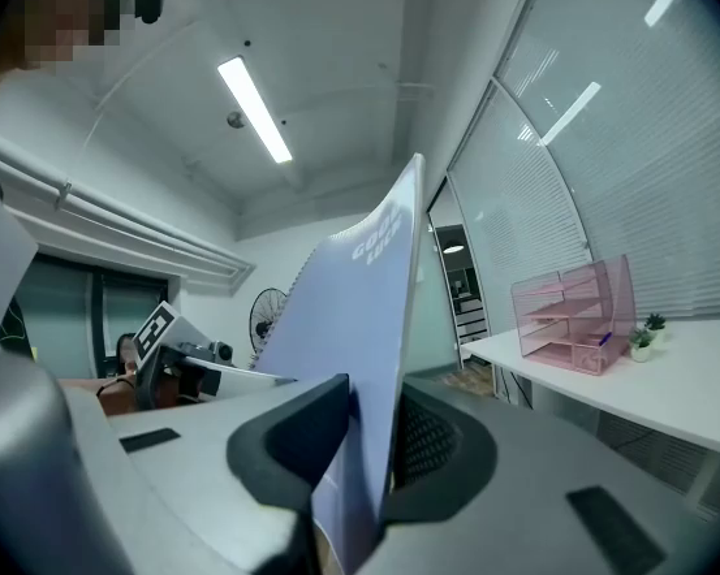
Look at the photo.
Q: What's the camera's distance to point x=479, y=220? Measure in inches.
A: 59.0 in.
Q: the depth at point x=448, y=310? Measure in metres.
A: 2.514 m.
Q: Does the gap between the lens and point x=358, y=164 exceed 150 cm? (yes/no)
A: Yes.
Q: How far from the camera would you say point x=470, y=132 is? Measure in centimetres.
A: 123.9 cm.
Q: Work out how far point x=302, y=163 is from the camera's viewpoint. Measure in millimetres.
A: 2706 mm.
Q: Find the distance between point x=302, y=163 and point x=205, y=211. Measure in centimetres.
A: 165.6 cm.
